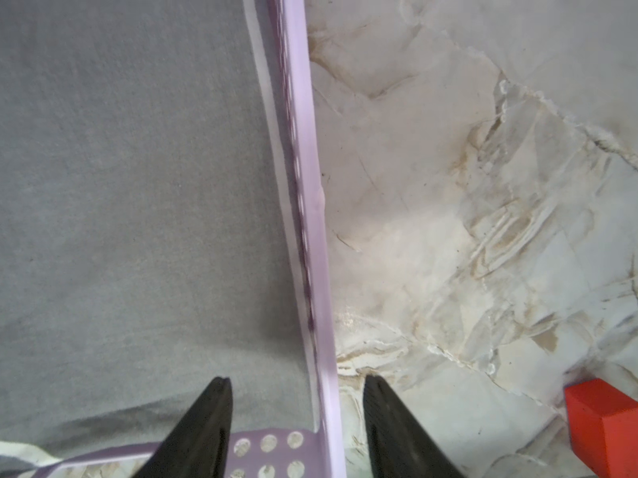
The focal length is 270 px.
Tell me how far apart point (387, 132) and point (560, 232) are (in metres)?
0.143

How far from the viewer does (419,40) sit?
174 millimetres

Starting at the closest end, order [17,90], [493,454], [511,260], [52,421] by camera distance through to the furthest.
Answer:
[17,90], [52,421], [511,260], [493,454]

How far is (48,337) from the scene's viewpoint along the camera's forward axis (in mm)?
112

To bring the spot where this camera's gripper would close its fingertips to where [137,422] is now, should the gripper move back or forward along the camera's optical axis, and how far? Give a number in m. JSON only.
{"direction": "forward", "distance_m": 0.030}

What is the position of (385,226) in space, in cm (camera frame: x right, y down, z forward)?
(4.5, -0.8, 19.1)

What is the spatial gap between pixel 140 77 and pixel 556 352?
1.020ft

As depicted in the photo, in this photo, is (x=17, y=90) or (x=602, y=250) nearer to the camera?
(x=17, y=90)

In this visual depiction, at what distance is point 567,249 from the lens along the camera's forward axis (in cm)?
20.8

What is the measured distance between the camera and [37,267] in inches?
4.03

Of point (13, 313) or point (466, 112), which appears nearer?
point (13, 313)

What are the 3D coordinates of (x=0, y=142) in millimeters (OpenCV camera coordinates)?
(-120, -34, 91)

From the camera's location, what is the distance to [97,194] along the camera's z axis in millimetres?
101

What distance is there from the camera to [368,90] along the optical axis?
175mm

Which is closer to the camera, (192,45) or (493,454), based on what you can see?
(192,45)

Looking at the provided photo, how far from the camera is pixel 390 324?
0.665ft

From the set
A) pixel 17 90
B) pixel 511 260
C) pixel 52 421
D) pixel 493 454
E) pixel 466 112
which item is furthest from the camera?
pixel 493 454

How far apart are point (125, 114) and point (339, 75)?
12.5cm

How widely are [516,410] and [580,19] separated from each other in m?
0.260

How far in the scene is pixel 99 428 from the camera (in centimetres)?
12.4

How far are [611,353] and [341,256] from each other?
0.224 metres

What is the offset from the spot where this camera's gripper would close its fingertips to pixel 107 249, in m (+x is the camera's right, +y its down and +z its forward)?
(-0.080, -0.046, 0.009)

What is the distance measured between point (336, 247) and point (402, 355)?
0.309 feet

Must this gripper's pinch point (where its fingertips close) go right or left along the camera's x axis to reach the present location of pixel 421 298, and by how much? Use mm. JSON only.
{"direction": "right", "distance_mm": 80}

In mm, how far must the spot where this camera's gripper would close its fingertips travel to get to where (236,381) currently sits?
49

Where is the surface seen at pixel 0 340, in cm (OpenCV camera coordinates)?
(-14.4, 4.3, 11.0)

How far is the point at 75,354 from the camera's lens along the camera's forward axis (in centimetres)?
11.6
